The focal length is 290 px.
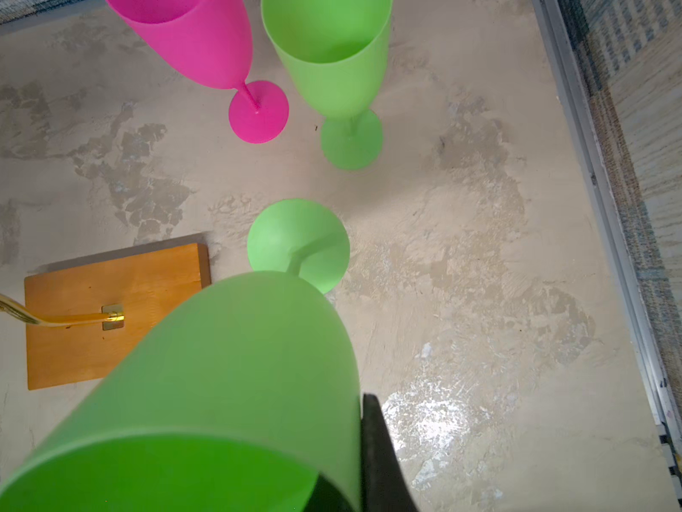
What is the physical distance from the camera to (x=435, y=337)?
0.310 meters

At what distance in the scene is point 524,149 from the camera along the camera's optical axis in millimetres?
313

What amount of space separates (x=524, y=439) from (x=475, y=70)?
0.387 meters

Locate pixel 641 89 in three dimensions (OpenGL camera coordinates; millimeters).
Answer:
(318, 164, -281)

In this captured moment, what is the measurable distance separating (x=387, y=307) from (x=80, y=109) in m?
0.461

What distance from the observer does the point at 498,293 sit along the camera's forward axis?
304mm

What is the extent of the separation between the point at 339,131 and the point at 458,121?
140 mm

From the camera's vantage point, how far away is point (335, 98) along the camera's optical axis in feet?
0.680

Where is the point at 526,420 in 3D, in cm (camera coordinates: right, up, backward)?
(19.4, -16.0, -28.9)

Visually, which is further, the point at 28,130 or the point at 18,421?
the point at 28,130

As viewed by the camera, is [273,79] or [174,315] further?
[273,79]

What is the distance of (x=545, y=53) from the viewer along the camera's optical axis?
319 mm

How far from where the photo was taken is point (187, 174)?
36.7 centimetres

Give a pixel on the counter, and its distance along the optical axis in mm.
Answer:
(464, 274), 311 mm

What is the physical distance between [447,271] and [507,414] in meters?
0.152

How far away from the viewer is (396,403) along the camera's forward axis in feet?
1.015

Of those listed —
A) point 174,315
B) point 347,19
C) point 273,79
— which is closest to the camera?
point 174,315

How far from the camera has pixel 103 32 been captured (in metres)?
0.404
